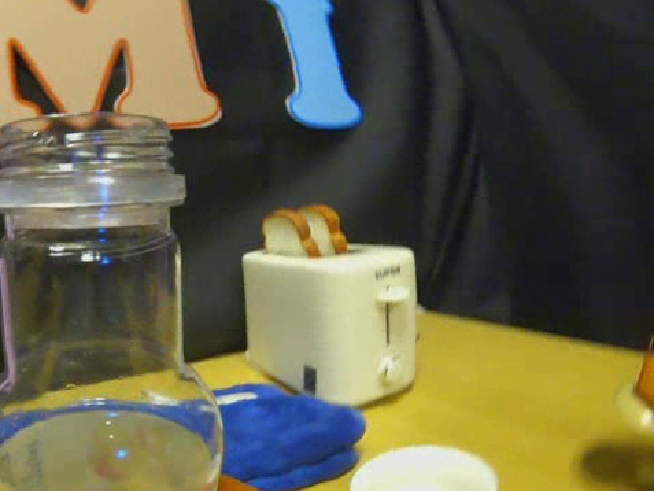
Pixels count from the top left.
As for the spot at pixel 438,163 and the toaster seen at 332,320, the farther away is the spot at pixel 438,163.
